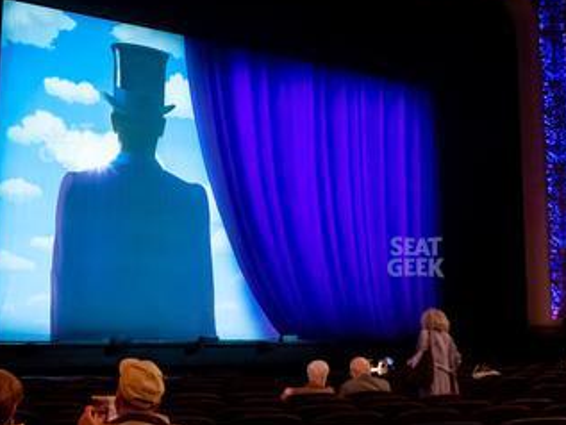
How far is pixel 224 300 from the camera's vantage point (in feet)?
49.4

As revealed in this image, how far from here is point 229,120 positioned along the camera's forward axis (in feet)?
50.2

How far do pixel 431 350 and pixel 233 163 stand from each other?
747 cm

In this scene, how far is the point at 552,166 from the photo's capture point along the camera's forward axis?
17.5 m

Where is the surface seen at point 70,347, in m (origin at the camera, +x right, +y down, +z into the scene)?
(-2.70, 1.71, 12.32)

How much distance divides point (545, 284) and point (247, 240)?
5.41 m

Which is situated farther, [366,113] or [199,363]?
[366,113]

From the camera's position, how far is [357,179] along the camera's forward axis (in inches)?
675

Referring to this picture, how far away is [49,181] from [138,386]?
381 inches

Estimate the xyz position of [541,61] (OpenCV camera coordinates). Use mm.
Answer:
(4667, -2728, 17657)

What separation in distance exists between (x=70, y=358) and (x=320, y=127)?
6.55 m

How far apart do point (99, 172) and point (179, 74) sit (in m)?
2.23

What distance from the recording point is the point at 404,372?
8812 mm

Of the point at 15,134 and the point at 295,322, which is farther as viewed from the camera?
the point at 295,322

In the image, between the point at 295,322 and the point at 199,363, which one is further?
the point at 295,322

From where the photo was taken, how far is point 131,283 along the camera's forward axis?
13.7 meters

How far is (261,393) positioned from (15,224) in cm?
589

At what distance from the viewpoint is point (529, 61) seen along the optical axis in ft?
57.8

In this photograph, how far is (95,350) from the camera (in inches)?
494

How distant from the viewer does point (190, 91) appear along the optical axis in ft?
49.0

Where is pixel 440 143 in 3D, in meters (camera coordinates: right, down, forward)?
(2.95, -1.30, 18.36)
